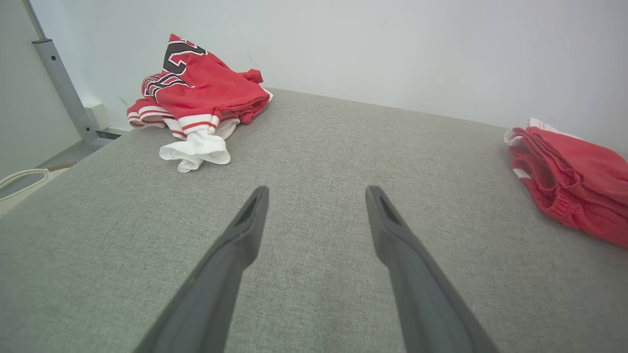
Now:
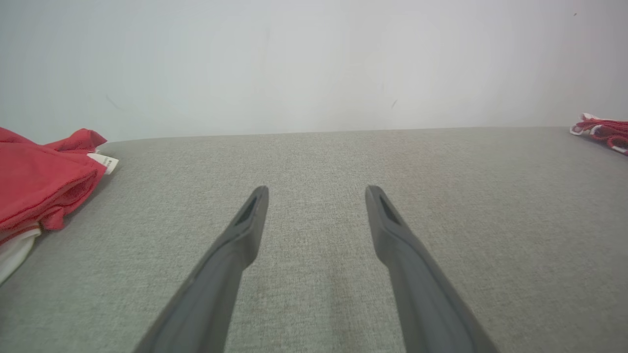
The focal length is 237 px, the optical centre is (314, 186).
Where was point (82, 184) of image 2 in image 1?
[260, 102]
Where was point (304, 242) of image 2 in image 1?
[404, 163]
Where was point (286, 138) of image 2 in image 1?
[387, 106]
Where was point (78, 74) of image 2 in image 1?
[233, 30]
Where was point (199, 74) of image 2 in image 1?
[322, 46]
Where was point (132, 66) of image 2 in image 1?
[274, 31]
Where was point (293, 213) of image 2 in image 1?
[396, 148]
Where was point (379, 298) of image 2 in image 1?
[450, 200]
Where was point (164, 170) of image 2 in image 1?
[303, 108]
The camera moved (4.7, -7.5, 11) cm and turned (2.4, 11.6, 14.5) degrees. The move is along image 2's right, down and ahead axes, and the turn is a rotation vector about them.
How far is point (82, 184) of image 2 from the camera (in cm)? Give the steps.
In image 1: (260, 102)
Lens distortion: too large to triangulate
Estimated depth: about 21.4 cm
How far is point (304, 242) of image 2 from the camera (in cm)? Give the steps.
In image 1: (404, 163)
Lens distortion: small
Corrected for the turn = (404, 163) rotated by (-2.4, -11.6, -14.5) degrees = (346, 159)
Parallax in y = 159 - 242 = -83 px
Pixels from centre = 159 - 186 = -27 px
Depth = (focal length * move down - pixels from centre * move ahead) / parallax = (237 * (-7.5) - (-27) * 11) / (-83) = (-1777.5 - (-297)) / (-83) = -1480.5 / (-83) = 17.8 cm
